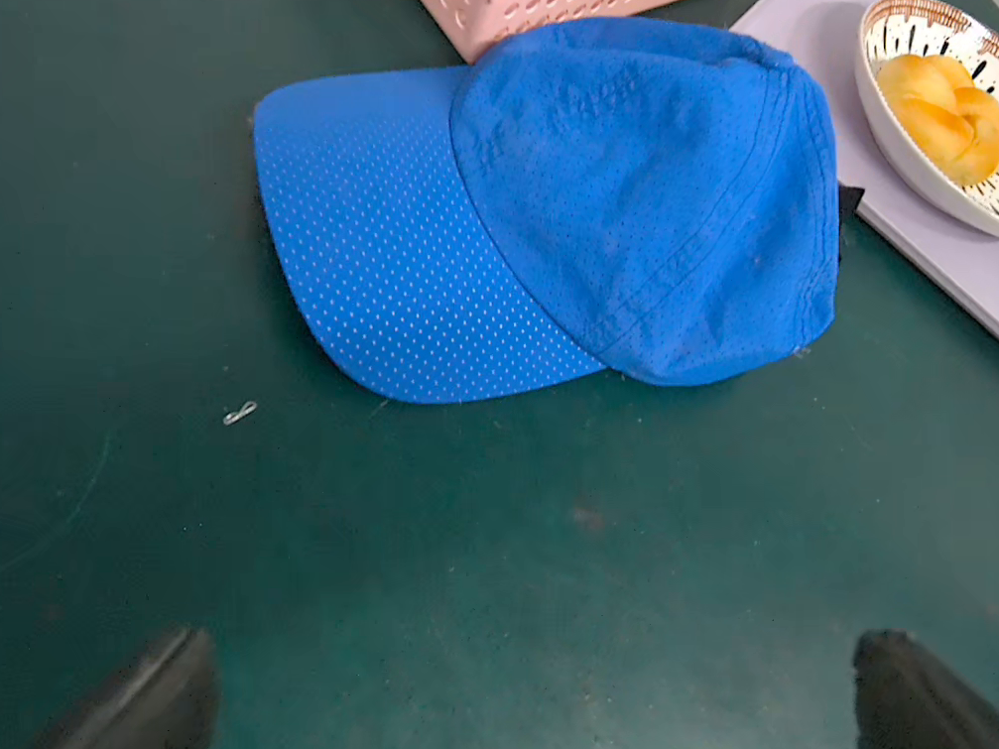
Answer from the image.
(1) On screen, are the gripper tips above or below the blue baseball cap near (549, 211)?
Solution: below
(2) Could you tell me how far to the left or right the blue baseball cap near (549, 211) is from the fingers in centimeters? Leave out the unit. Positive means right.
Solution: 0.8
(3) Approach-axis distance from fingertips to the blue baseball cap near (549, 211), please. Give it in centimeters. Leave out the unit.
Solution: 19.4
